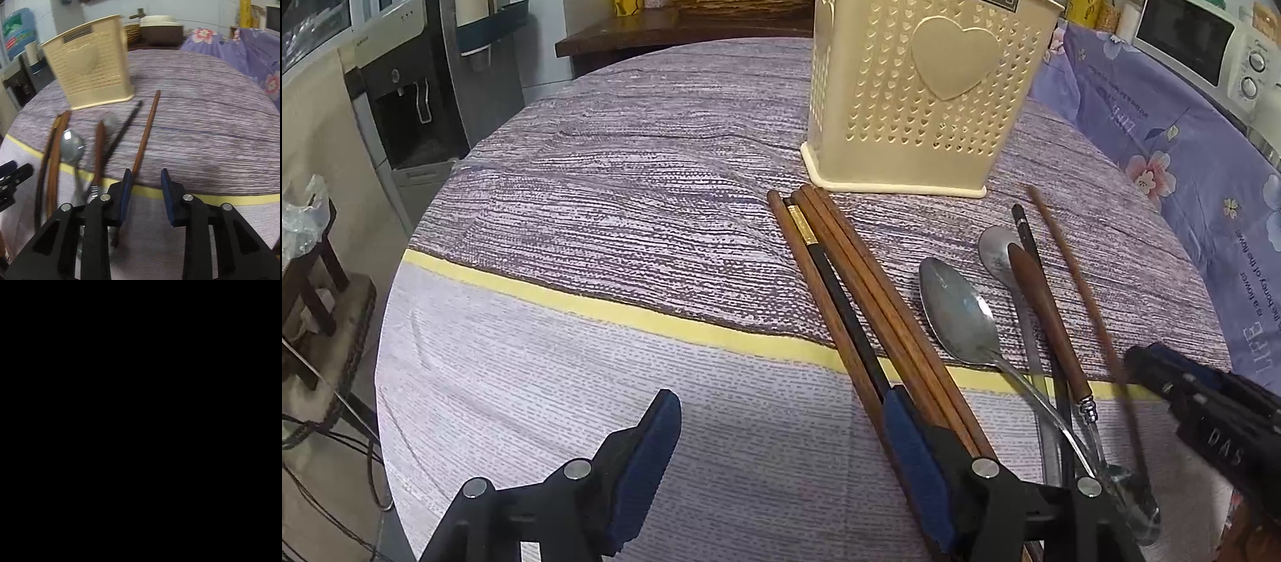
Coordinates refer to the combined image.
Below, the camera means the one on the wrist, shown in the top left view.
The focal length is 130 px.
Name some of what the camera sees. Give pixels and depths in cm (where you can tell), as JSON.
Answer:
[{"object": "black chopstick", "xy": [121, 133], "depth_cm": 18.3}, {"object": "cream perforated utensil holder", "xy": [94, 71], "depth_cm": 18.8}, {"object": "steel spoon", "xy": [71, 146], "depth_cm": 16.2}, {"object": "wooden-handled utensil", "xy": [99, 146], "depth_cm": 16.3}, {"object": "single brown chopstick", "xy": [146, 133], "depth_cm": 17.6}, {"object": "floral purple cloth", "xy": [275, 71]}]

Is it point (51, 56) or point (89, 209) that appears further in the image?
point (51, 56)

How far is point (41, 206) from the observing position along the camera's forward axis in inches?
4.81

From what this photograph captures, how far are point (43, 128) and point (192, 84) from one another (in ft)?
1.082

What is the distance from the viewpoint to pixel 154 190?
12.7 centimetres

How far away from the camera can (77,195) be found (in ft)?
0.431

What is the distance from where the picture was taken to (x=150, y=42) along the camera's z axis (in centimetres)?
56.4

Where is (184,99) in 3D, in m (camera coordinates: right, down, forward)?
(0.078, -0.071, 0.215)

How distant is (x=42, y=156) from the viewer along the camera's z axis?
17.9cm

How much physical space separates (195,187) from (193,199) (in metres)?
0.055

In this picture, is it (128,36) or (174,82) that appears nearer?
(174,82)

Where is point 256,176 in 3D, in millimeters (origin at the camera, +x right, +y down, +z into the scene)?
(140, 45, 109)

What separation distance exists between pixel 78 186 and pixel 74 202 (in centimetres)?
2.1

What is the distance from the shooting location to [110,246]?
0.094 m

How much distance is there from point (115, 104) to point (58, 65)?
0.131 m

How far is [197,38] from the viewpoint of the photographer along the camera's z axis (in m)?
0.487

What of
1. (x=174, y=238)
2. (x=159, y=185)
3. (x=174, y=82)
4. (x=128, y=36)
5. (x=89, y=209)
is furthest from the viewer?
(x=128, y=36)

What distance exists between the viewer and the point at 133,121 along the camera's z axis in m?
0.197
